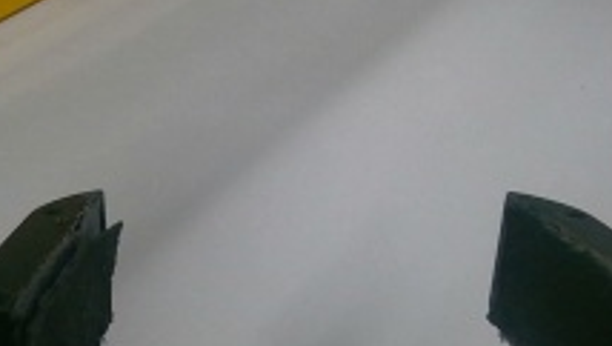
<question>need distance the point at (1,55) to the point at (204,255)
In cm, please.</question>
<answer>approx 11.5 centimeters</answer>
<question>Quick one: depth of the point at (1,55), in cm?</question>
<answer>22.4 centimeters from the camera.</answer>
<question>What's the straight distance from the point at (559,18) over to the point at (50,52), in cm?</question>
<answer>Best guess: 21.3 centimeters.</answer>
<question>Estimate how far from the lens the point at (559,18) is. In cm, please.</question>
<answer>It's 28.0 centimeters away.</answer>
<question>Give me the depth of the point at (50,52). In cm, please.</question>
<answer>Around 22.8 centimeters.</answer>
<question>How far off is the point at (204,255) from whoever took this picture, in cm?</question>
<answer>It's roughly 18.4 centimeters from the lens.</answer>
<question>Say the depth of the point at (21,115). In cm, please.</question>
<answer>Looks like 20.7 centimeters.</answer>
<question>What's nearer the camera in this picture, the point at (90,78) or the point at (393,261)?</question>
<answer>The nearer one is the point at (393,261).</answer>
